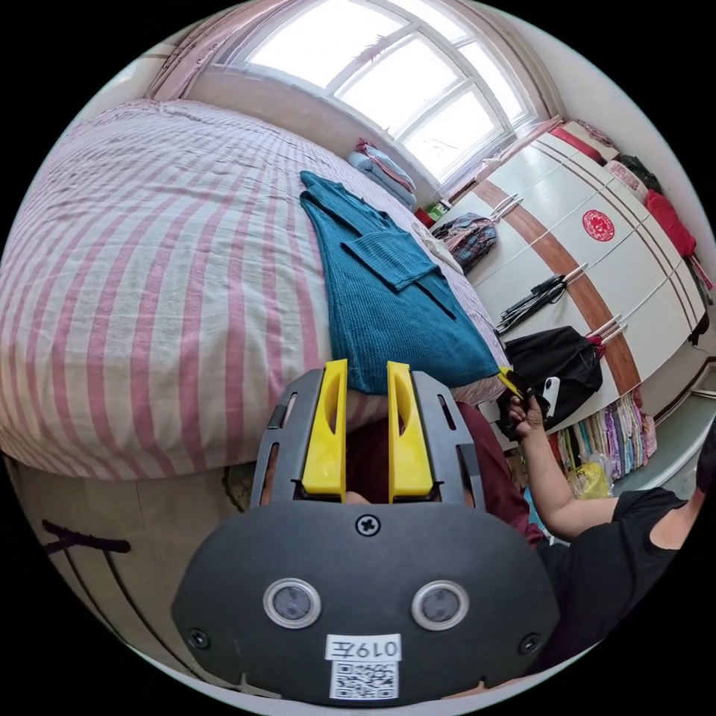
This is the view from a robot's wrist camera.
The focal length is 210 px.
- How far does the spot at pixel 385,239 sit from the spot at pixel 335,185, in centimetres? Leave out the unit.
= 39.0
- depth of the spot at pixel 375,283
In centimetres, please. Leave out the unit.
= 41.0
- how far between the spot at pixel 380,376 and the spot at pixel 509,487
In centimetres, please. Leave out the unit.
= 44.3
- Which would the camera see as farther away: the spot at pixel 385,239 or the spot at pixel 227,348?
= spot at pixel 385,239
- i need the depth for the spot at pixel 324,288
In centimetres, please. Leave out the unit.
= 30.7
